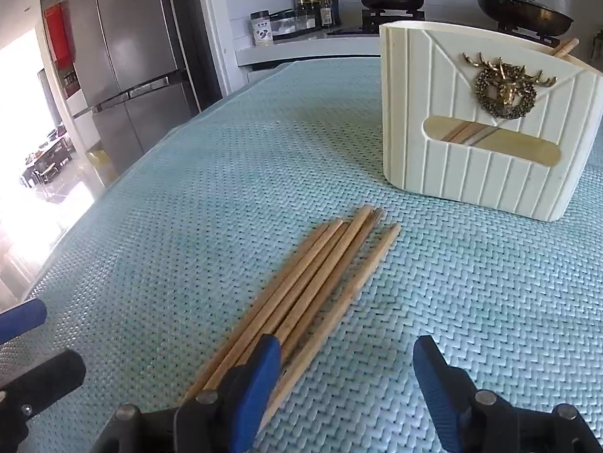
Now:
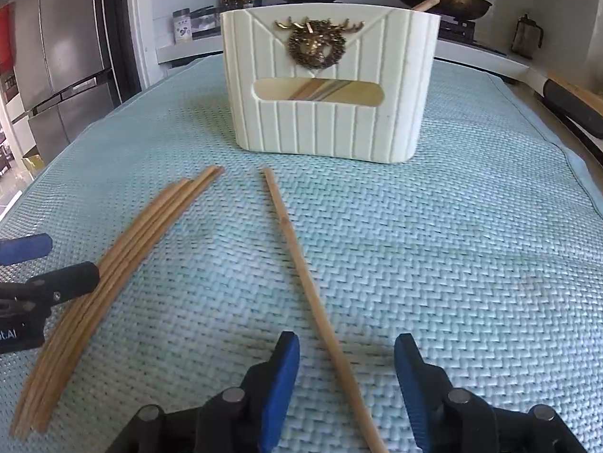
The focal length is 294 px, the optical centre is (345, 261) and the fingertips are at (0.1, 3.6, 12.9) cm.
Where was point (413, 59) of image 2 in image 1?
[592, 122]
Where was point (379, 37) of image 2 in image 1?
[568, 96]
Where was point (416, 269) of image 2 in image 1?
[586, 346]
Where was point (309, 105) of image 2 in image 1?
[485, 154]
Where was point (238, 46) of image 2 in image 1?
[411, 73]
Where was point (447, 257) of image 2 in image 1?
out of view
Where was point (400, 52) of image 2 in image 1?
[584, 114]
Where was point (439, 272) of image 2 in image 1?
[602, 348]
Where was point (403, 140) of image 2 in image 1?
[563, 200]
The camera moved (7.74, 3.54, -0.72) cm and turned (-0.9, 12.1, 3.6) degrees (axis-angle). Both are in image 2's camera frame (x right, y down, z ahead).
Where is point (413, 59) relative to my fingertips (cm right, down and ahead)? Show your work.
In image 1: (592, 122)
Lens distortion: too large to triangulate
Estimated depth ≈ 15.6 cm
Right of the camera ≈ 4.5 cm
Down from the camera ≈ -13.3 cm
Offset = (right, down, depth) − fingertips = (4.5, -13.3, 15.6) − (0.1, 3.6, 12.9) = (4.4, -16.9, 2.7) cm
Between the fingers? no
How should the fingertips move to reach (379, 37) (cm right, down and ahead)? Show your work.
In image 1: (568, 96)
Lens distortion: too large to triangulate
Estimated depth ≈ 14.5 cm
Right of the camera ≈ 2.2 cm
Down from the camera ≈ -14.2 cm
Offset = (right, down, depth) − fingertips = (2.2, -14.2, 14.5) − (0.1, 3.6, 12.9) = (2.1, -17.8, 1.6) cm
Between the fingers? no
